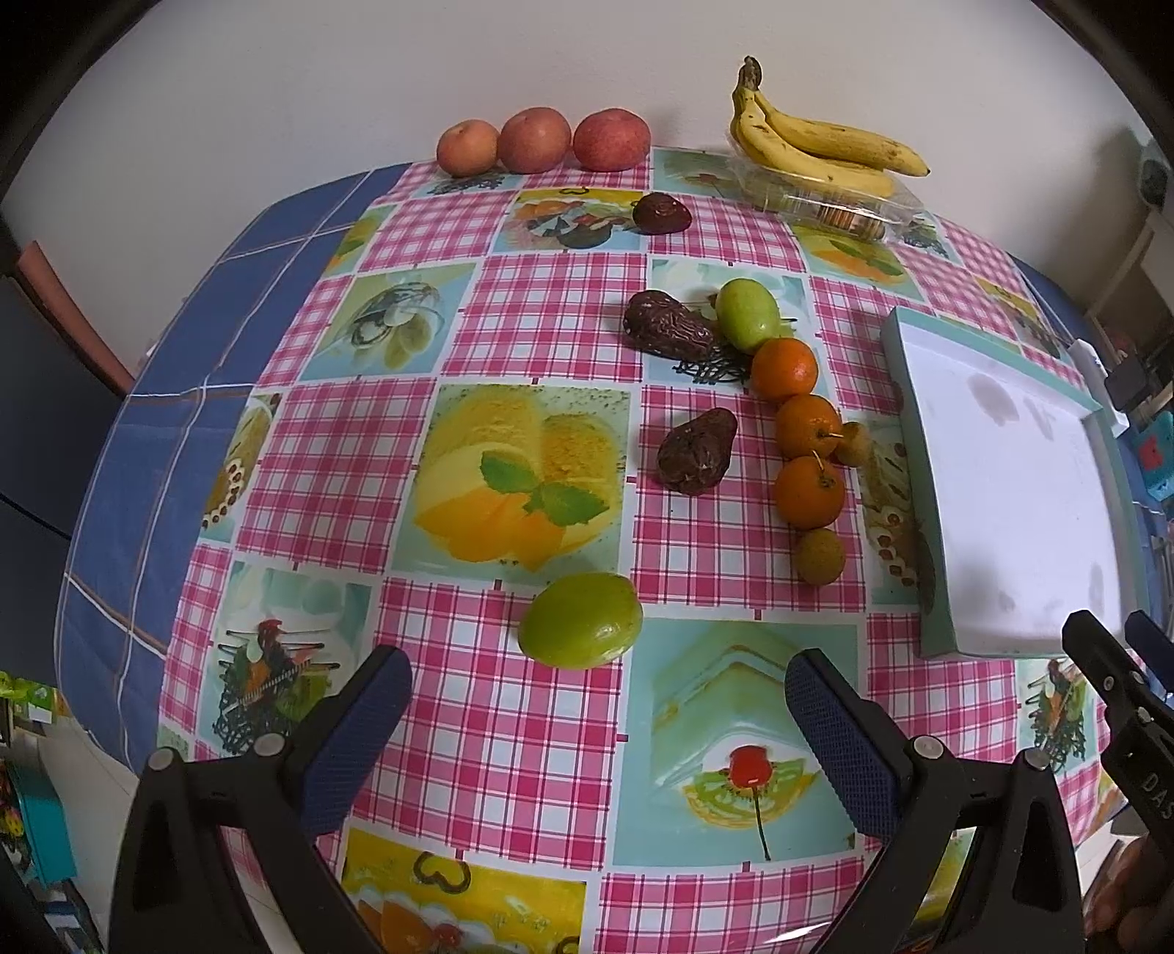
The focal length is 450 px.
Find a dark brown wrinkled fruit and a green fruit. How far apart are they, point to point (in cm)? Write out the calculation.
Dark brown wrinkled fruit: pixel (695, 452), depth ≈ 19.4 cm
Green fruit: pixel (585, 621), depth ≈ 16.5 cm
Offset in the image plane ≈ 8.2 cm
Depth offset = 19.4 − 16.5 = 2.9 cm
Total distance = √(offset in the image plane² + depth offset²) = √(8.2² + 2.9²) = 8.7 cm
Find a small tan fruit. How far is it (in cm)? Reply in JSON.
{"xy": [853, 448], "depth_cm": 20.4}
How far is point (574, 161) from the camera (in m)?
0.37
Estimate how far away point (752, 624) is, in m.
0.19
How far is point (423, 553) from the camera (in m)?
0.21
